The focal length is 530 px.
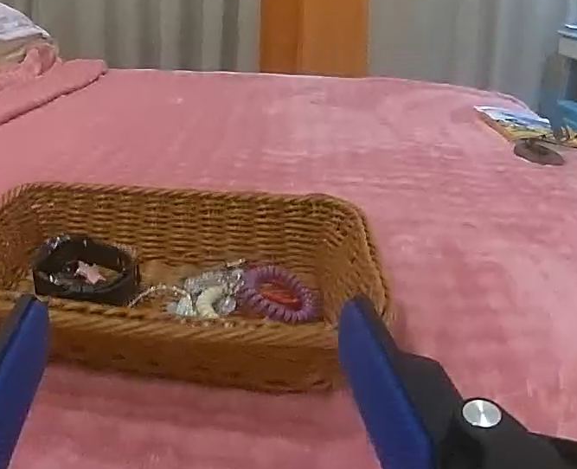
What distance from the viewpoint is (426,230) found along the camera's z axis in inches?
20.83

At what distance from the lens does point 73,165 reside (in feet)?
2.13

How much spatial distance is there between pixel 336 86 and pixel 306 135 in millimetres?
494

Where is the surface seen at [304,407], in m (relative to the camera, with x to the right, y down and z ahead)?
(0.011, 0.100, 0.298)

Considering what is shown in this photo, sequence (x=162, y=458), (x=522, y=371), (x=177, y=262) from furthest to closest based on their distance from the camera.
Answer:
(x=177, y=262), (x=522, y=371), (x=162, y=458)

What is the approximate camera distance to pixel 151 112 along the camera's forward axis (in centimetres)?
93.9

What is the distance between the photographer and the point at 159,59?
1988 millimetres

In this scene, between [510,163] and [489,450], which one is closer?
[489,450]

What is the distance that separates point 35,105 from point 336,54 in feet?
4.33

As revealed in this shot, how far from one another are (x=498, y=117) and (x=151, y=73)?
89.7 centimetres

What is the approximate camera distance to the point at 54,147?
0.72 metres

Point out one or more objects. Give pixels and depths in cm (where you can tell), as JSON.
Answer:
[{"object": "black band", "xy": [84, 271]}, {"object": "wicker basket", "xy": [200, 367], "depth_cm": 29.2}, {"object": "pink bedspread", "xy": [458, 219], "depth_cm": 56.0}, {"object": "purple coil hair tie", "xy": [281, 294]}]

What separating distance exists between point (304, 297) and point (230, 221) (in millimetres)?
101

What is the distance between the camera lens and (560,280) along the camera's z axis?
0.44 meters

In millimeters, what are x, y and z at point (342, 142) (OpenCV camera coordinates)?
(86, -140, 815)

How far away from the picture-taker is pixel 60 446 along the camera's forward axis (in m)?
0.25

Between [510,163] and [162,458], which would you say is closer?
[162,458]

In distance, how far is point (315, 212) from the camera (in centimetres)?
42.6
